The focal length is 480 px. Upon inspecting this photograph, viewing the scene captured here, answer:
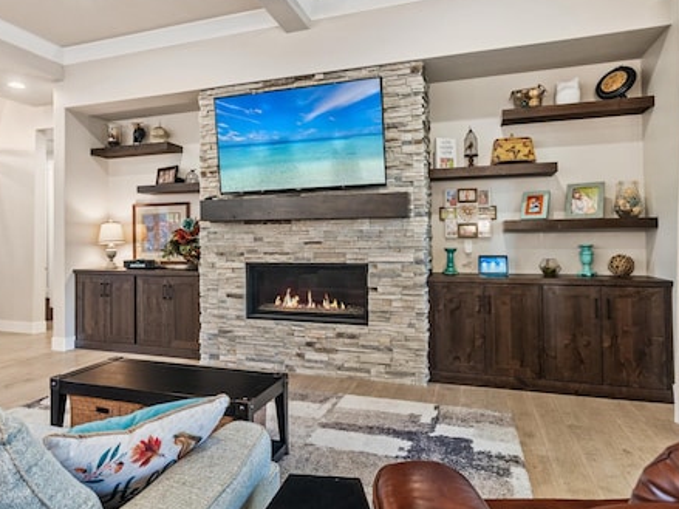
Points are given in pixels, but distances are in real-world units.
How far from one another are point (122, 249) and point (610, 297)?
4898 millimetres

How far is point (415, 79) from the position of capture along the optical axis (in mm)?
3896

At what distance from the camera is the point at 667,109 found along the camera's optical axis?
3.47m

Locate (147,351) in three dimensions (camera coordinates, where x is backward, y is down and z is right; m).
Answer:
(-4.74, 1.00, -1.98)

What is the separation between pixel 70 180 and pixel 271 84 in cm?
252

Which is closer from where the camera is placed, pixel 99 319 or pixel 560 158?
pixel 560 158

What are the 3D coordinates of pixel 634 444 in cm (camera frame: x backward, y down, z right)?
(-278, 105, 162)

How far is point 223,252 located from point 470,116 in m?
2.56

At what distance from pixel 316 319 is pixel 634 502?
3683mm

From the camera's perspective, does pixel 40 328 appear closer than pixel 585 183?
No

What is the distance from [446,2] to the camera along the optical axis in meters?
3.79

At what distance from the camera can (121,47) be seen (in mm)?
4626

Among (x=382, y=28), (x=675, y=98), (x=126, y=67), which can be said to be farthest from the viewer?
(x=126, y=67)

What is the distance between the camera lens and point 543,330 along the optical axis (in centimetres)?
373

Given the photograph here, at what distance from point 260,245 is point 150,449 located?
340 centimetres

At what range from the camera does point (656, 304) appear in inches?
138

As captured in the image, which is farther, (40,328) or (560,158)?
(40,328)

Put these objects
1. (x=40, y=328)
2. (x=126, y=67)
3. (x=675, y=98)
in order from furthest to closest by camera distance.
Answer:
(x=40, y=328)
(x=126, y=67)
(x=675, y=98)

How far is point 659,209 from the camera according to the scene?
3.65 meters

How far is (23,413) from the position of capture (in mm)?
2830

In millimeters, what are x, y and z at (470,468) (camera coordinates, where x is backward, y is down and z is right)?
(-2395, 1048, 636)

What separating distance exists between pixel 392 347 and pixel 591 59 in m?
2.80

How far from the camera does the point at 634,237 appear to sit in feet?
13.2
